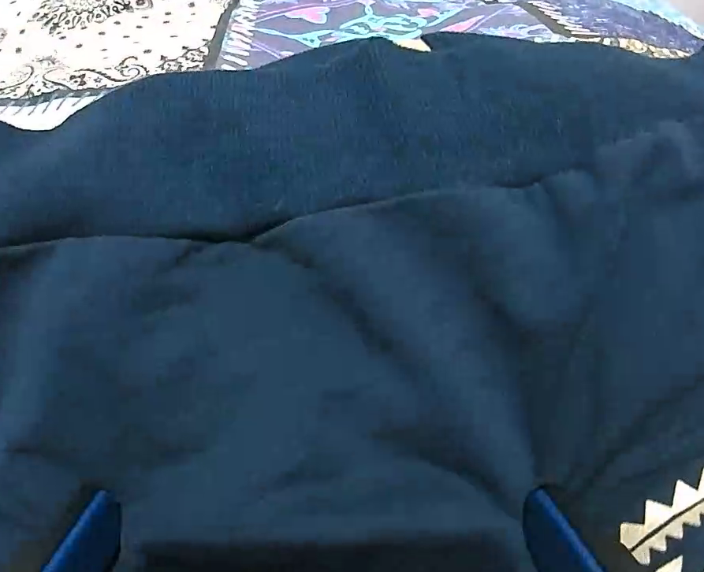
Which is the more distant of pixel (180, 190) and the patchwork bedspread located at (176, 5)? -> patchwork bedspread located at (176, 5)
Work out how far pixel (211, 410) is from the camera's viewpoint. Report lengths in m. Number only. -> 0.105
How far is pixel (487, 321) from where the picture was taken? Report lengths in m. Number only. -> 0.112
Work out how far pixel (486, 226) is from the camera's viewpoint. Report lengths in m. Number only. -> 0.114
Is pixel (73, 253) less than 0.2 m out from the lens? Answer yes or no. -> yes
